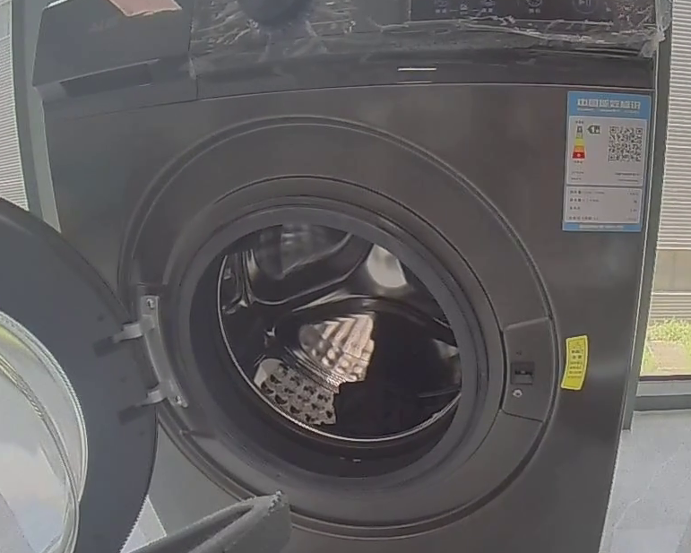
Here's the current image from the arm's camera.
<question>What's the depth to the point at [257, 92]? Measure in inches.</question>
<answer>15.0 in</answer>
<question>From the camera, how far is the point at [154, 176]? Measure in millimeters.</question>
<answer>444 mm</answer>
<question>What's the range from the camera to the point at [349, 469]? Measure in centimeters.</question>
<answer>52.0 cm</answer>
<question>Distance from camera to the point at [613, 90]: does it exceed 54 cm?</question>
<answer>no</answer>
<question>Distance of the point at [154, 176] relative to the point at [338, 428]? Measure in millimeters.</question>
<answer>371 mm</answer>
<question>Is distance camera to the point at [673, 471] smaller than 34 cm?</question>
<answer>no</answer>
